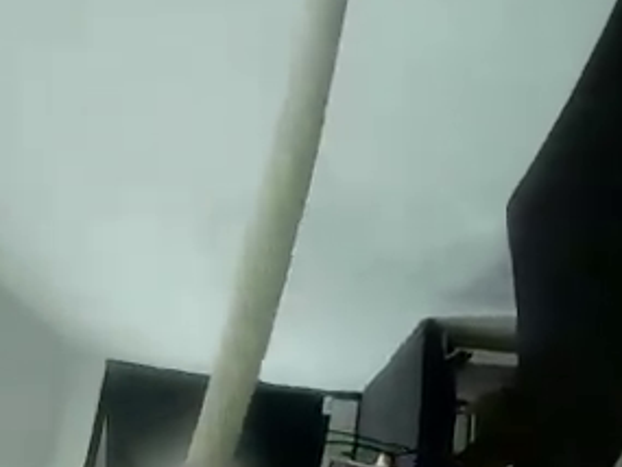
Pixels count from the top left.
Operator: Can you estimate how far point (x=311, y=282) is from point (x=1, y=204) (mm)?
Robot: 936 millimeters
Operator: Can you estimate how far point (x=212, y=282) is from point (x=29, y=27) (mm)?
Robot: 988 millimeters
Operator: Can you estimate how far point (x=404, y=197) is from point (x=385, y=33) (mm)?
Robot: 399 millimeters
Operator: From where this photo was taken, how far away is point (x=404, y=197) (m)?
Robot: 0.969 meters
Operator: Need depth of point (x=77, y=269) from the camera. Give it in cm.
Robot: 146.2 centimeters
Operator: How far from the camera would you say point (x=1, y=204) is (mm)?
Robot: 1120 millimeters
